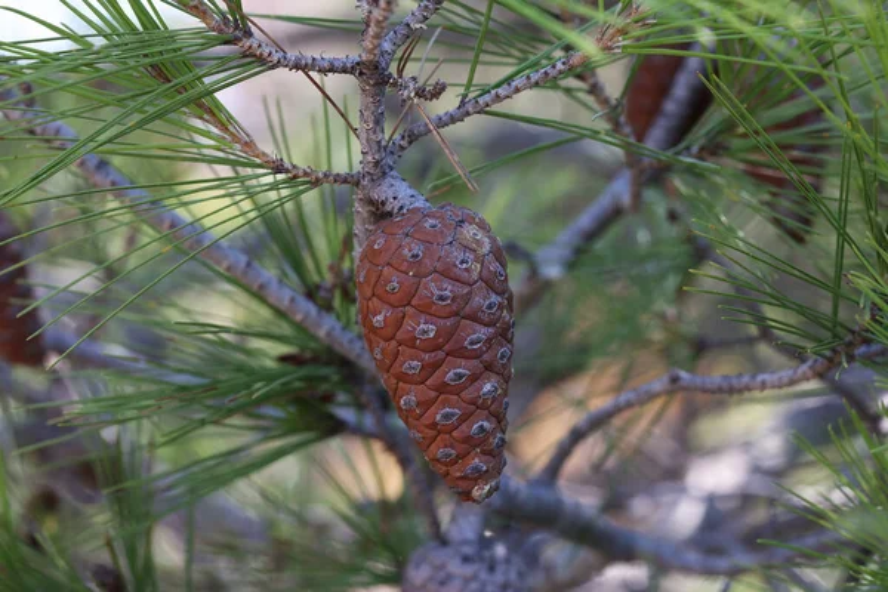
Input: Would you say the forked branch @ (705, 387) or the brown pine cone @ (443, 338) is farther from the camera?
Output: forked branch
Input: Where along the depth axis is the pine tree branch @ (634, 540), counting from the camera? Report lengths in centimeters.
Output: 55.8
Input: What distance separates the brown pine cone @ (443, 338) from the pine tree branch @ (634, 540)? Report lengths in centimeters.
Output: 24.9
